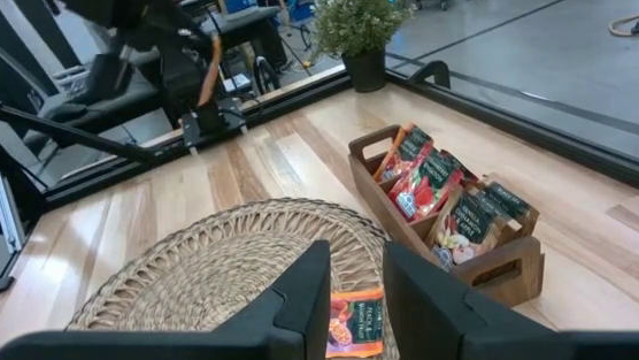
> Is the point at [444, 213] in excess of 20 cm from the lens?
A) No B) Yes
B) Yes
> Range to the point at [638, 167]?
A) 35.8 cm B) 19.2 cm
A) 35.8 cm
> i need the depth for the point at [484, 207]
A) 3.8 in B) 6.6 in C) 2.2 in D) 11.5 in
D) 11.5 in
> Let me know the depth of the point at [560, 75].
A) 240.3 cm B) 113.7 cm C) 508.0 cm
A) 240.3 cm
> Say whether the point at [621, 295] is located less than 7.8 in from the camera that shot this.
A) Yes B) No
B) No
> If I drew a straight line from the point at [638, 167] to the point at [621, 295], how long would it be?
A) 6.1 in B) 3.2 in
A) 6.1 in
